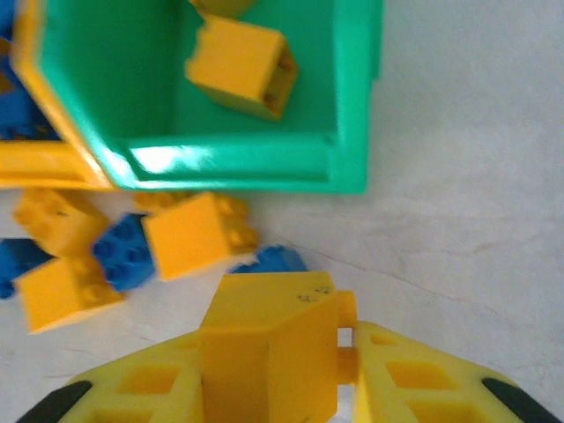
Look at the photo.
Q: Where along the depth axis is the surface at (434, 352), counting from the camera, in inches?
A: 2.9
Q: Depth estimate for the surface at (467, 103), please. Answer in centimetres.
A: 15.8
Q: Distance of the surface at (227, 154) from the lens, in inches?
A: 5.7
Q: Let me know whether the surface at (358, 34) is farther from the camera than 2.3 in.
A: yep
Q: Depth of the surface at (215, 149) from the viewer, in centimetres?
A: 14.4
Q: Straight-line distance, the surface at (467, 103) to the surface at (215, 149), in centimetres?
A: 11.7
